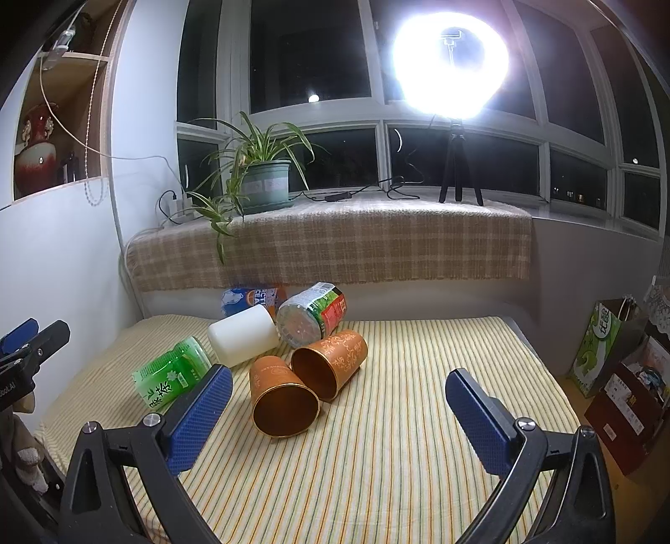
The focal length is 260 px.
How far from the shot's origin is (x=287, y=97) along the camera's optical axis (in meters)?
0.978

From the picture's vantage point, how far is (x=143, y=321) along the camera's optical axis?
0.521m

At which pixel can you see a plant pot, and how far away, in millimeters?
[263, 184], 540 millimeters

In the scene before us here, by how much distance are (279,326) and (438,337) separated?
25.8 cm

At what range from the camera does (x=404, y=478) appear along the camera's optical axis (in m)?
0.193

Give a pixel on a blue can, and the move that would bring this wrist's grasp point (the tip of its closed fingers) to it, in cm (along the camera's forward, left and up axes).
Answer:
(251, 297), offset (33.7, 16.1, 2.3)

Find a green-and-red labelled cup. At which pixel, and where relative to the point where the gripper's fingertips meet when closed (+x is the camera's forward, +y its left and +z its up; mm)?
[311,315], offset (232, 37, 2)

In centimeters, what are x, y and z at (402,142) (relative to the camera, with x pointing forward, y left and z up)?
(102.9, -30.1, 68.1)

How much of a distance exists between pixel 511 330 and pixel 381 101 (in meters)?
1.075

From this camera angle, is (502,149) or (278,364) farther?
(502,149)

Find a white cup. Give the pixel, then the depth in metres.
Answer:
(243, 338), 0.350 metres

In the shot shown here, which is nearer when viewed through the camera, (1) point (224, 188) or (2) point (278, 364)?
(2) point (278, 364)

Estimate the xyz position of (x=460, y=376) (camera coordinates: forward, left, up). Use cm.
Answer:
(9.6, -5.2, -3.6)

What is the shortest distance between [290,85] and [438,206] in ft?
3.480

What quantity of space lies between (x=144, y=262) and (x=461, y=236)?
2.334ft

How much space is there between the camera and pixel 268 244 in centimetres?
46.4

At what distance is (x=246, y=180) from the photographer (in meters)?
0.535

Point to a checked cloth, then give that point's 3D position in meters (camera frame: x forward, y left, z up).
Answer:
[335,247], at (0.450, 0.004, 0.076)

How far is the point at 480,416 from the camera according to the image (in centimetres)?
7.4

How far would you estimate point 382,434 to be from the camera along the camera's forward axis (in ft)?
0.808

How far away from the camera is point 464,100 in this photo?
38.6 centimetres

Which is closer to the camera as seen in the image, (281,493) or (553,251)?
(281,493)
